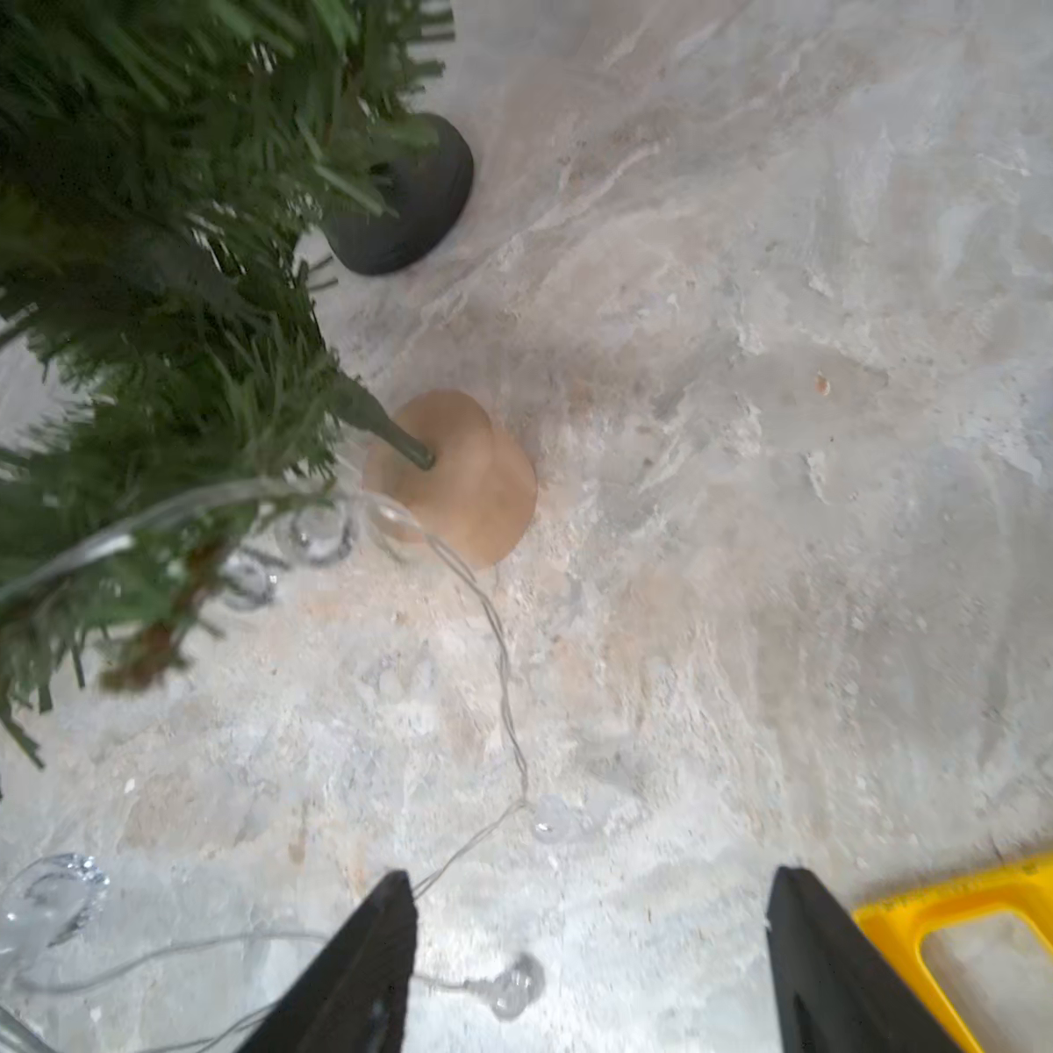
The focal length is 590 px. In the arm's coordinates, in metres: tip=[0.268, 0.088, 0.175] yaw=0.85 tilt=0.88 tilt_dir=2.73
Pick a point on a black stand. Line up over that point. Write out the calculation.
Black stand: pixel (404, 235)
Going straight down, the gripper lands at: (733, 836)
Offset right in the picture ~ -0.192 m
Offset up in the picture ~ 0.345 m
Picture right, in the arm's axes = (cos(yaw), sin(yaw)) = (cos(0.85), sin(0.85)) = (0.660, 0.751)
Picture up, in the arm's axes = (-sin(yaw), cos(yaw)) = (-0.751, 0.660)
Move = offset right * picture right + offset up * picture up = -0.192 * (0.660, 0.751) + 0.345 * (-0.751, 0.660) = (-0.386, 0.084) m
Goal = tip + move = (0.268, 0.088) + (-0.386, 0.084) = (-0.118, 0.172) m
Distance to move = sqrt((-0.386)**2 + 0.084**2) = 0.395 m
Lined up already (within 0.02 m)? 0.395 >= 0.02, so no
